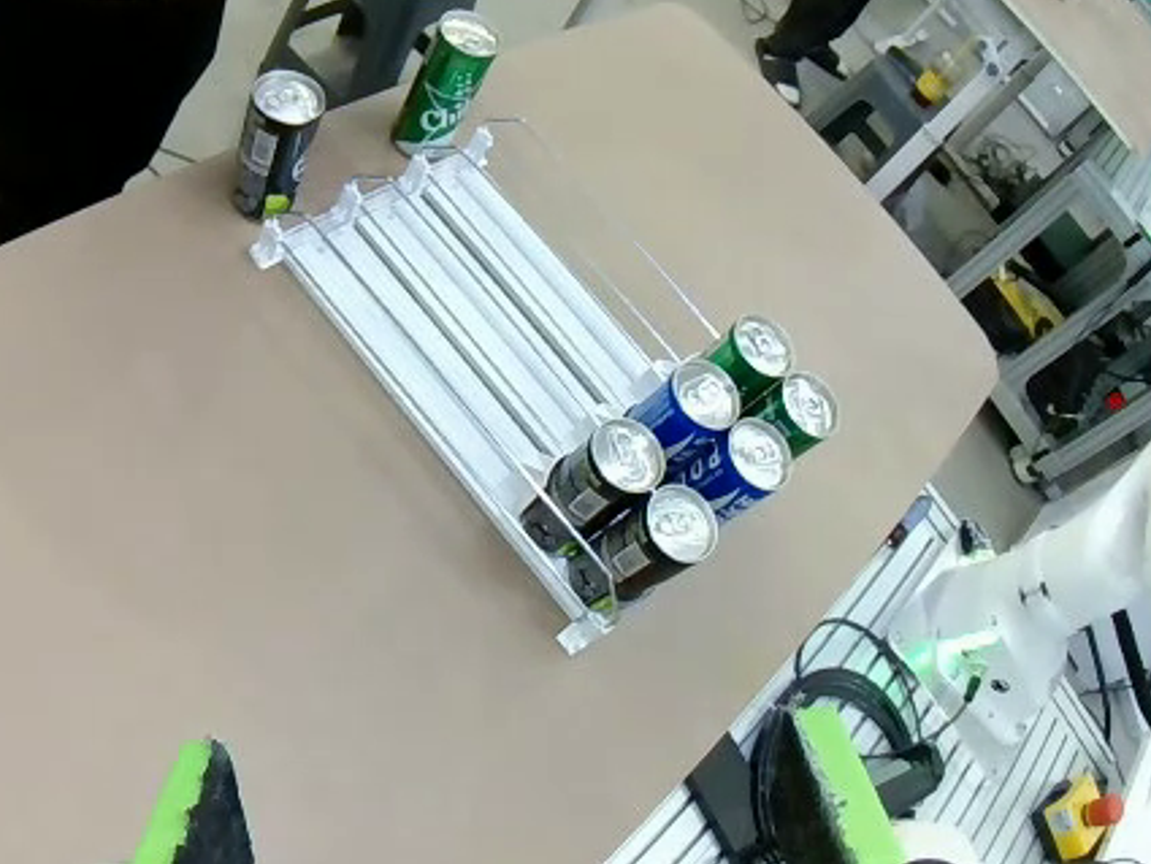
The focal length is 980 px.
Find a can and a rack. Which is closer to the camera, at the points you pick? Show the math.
Can: pixel (285, 109), depth: about 64.8 cm
Rack: pixel (478, 315), depth: about 76.3 cm
Comparison: 64.8 < 76.3
Closer to the camera: can
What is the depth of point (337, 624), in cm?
62.3
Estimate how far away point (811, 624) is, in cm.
75.4
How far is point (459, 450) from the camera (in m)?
0.70
